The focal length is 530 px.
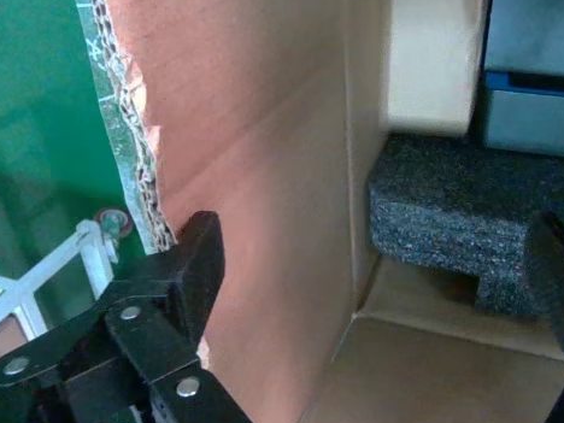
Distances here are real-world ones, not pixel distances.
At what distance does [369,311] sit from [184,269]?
0.229 meters

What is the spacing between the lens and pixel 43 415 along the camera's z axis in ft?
0.312

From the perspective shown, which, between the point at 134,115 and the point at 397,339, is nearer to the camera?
the point at 134,115

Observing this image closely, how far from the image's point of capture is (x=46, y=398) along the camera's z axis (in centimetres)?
9.7

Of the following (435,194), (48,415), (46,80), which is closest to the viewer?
(48,415)

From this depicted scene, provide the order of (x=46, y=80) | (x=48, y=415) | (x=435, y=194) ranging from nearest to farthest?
(x=48, y=415) < (x=435, y=194) < (x=46, y=80)

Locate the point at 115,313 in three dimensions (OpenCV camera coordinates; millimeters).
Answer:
(-36, 22, 117)

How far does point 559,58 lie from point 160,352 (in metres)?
0.286

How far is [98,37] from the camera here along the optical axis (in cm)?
11.5

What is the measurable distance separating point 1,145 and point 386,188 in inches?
50.00

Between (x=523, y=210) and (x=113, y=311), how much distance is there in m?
0.227

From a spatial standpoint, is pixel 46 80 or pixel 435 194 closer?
pixel 435 194

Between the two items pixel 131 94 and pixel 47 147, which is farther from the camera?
pixel 47 147

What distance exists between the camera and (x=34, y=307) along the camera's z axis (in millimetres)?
1055

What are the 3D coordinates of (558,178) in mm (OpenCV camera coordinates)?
(155, -18, 280)

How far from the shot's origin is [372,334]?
0.328 metres

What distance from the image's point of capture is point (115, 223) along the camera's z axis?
1.242m

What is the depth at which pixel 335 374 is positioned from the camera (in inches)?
12.17

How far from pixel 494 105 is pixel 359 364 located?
0.570 feet

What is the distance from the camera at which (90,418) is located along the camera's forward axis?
0.353ft

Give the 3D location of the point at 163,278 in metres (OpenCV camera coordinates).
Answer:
(-0.028, 0.016, 0.129)

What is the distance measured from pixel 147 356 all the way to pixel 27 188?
1.427 meters

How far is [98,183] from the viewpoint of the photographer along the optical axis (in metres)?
1.264
